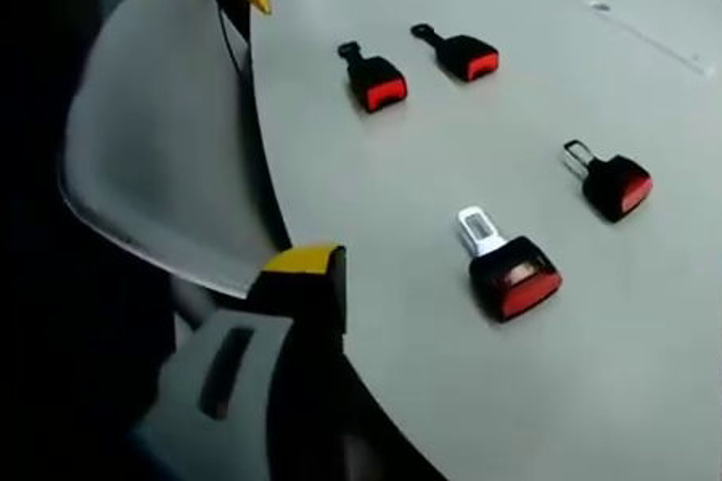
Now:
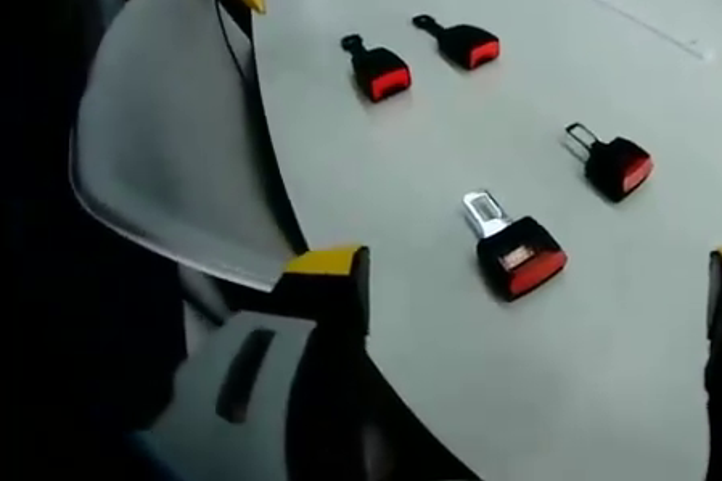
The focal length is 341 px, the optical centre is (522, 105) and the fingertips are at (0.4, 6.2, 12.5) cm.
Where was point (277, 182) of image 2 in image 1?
[269, 192]
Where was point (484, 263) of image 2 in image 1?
[477, 282]
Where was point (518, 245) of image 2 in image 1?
[512, 265]
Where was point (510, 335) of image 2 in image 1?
[502, 355]
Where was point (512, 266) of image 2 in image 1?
[506, 286]
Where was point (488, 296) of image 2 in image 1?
[479, 317]
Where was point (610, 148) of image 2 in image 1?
[609, 166]
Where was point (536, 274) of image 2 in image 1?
[529, 295]
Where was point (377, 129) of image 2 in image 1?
[371, 140]
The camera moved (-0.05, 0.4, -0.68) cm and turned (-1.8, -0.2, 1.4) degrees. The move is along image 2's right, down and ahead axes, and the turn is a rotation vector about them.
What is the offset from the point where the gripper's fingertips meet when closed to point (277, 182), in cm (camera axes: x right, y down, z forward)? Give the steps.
In image 1: (269, 192)
Lens distortion: too large to triangulate
Depth by eye ~ 25.2 cm
Right of the camera ~ -22.9 cm
Down from the camera ~ 7.2 cm
Offset = (right, down, depth) - fingertips = (-22.9, 7.2, 25.2) - (0.4, 6.2, 12.5) = (-23.3, 1.0, 12.7) cm
Would closing now pinch that exact spot? no
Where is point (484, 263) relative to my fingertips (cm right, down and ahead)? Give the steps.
In image 1: (477, 282)
Lens distortion: too large to triangulate
Depth by eye ~ 21.3 cm
Right of the camera ~ -2.6 cm
Down from the camera ~ 10.7 cm
Offset = (right, down, depth) - fingertips = (-2.6, 10.7, 21.3) - (0.4, 6.2, 12.5) = (-3.0, 4.5, 8.8) cm
Would closing now pinch that exact spot? no
